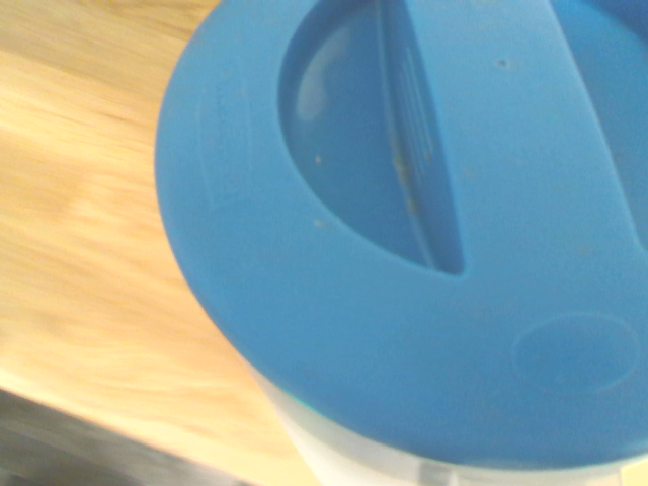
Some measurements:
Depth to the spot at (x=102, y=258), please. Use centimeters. The camera is 40.1 cm from the spot at (x=102, y=258).
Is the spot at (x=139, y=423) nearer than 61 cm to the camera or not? Yep
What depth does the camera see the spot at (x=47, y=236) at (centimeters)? The camera is 40.2 cm from the spot at (x=47, y=236).
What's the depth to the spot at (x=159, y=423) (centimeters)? 38.1 cm.
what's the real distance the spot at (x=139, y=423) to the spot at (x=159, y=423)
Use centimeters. 1.2 cm
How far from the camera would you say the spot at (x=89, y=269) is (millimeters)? The spot at (x=89, y=269) sits about 399 mm away.
